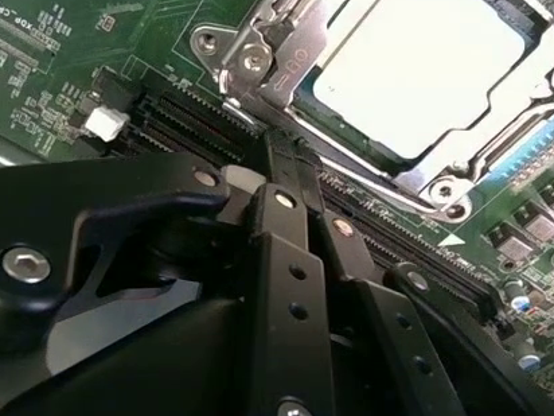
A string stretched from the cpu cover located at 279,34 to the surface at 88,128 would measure 5.6 centimeters.
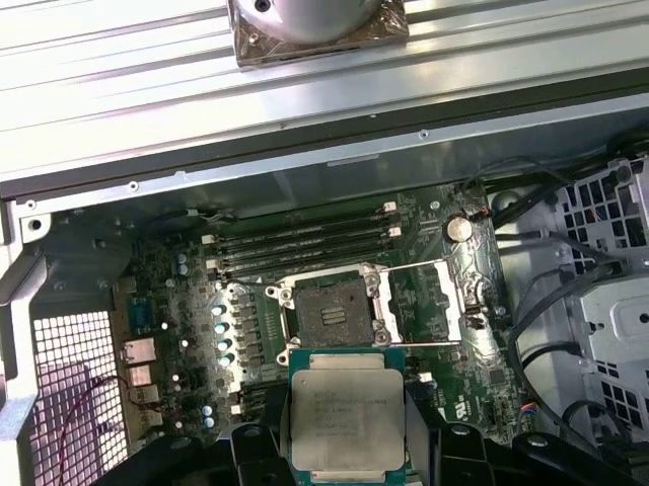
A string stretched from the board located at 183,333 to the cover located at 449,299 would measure 22.0 centimeters.
